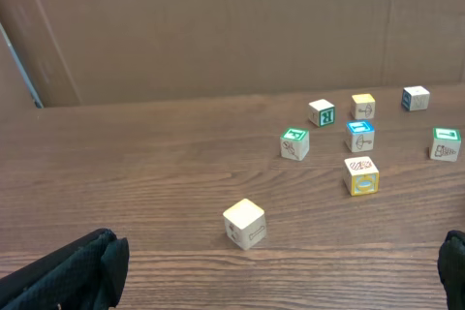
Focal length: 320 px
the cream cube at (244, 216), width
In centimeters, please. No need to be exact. I'd say 4 cm.
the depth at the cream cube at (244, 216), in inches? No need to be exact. Roughly 12 in.
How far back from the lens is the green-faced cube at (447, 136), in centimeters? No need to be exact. Estimated at 38 cm.
